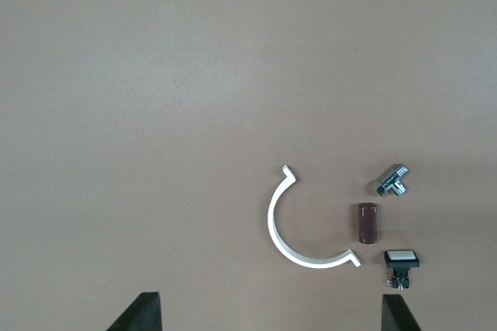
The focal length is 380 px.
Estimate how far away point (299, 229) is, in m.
0.62
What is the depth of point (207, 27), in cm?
57.8
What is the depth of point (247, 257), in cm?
63.4
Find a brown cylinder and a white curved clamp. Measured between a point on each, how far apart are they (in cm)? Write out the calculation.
Brown cylinder: pixel (367, 210), depth ≈ 58.5 cm
White curved clamp: pixel (318, 263), depth ≈ 60.7 cm
Gap across the image ≈ 11.6 cm
Depth gap = 60.7 - 58.5 = 2.2 cm
Straight-line distance = √(gap across the image² + depth gap²) = √(11.6² + 2.2²) = 11.8 cm
